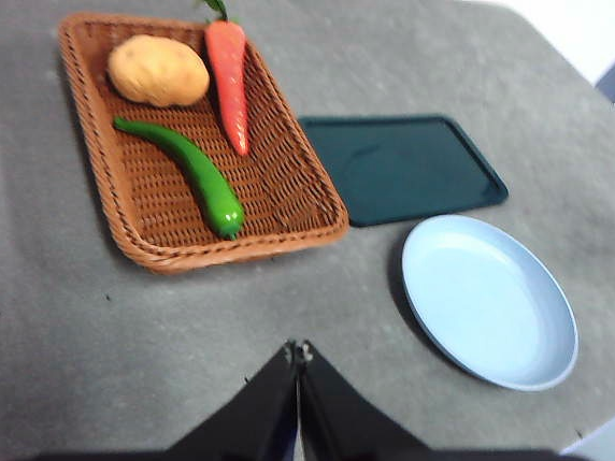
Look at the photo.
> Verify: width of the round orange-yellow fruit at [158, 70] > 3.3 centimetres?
Yes
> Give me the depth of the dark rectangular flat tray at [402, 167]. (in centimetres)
59.7 centimetres
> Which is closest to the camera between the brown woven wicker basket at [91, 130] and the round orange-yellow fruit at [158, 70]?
The brown woven wicker basket
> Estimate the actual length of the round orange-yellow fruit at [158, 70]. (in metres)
0.090 metres
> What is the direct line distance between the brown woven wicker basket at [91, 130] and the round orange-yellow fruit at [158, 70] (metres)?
0.107 metres
